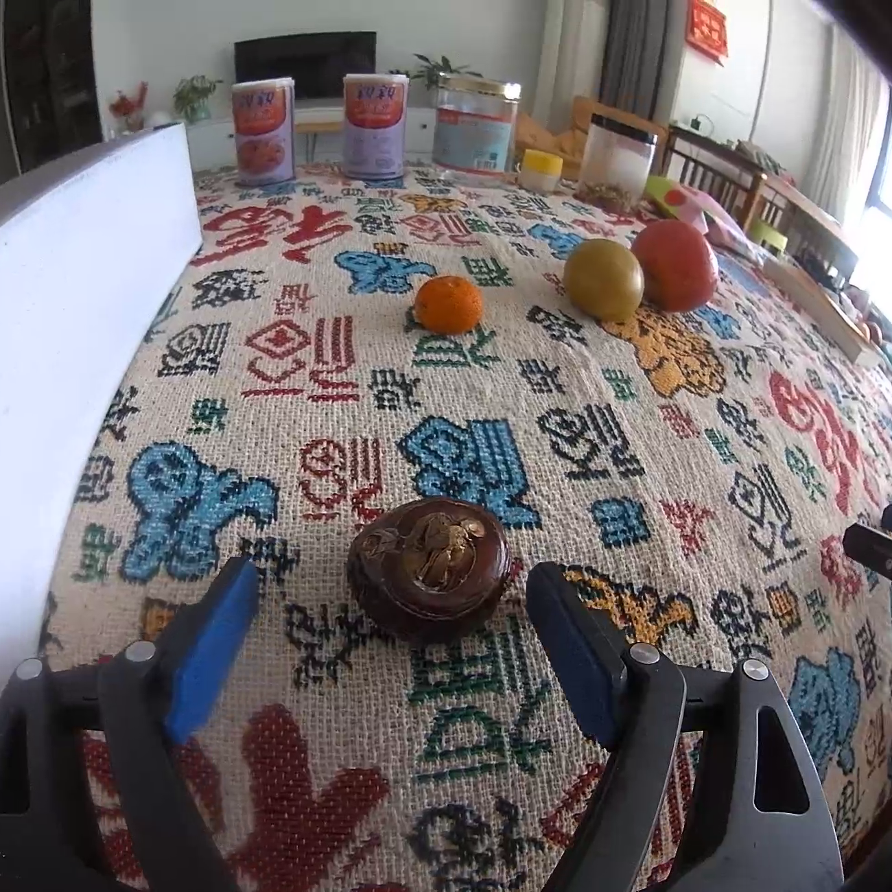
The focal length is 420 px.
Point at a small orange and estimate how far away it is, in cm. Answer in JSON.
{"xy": [449, 302], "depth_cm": 18.6}
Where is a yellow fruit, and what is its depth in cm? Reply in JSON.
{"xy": [602, 276], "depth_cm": 19.6}
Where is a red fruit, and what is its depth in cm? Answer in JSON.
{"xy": [678, 261], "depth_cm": 20.4}
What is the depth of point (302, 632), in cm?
11.1
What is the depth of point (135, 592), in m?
0.112
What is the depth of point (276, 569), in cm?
12.2
